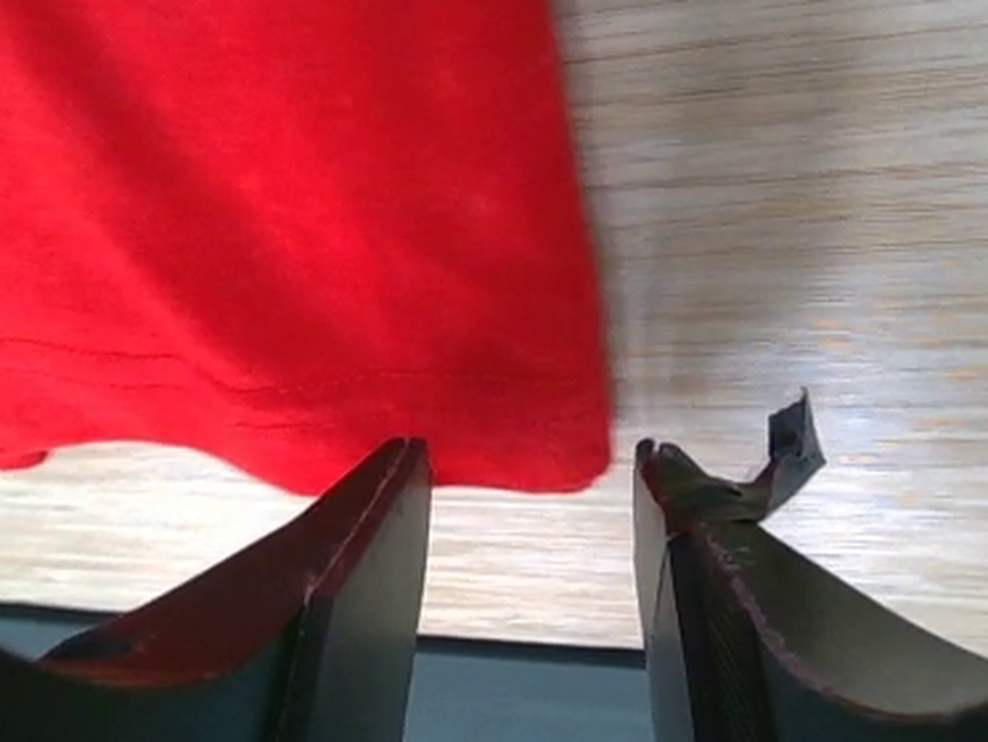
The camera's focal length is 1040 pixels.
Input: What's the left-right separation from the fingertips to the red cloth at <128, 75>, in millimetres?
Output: 53 millimetres left
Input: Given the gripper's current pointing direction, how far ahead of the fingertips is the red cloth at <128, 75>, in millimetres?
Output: 33 millimetres
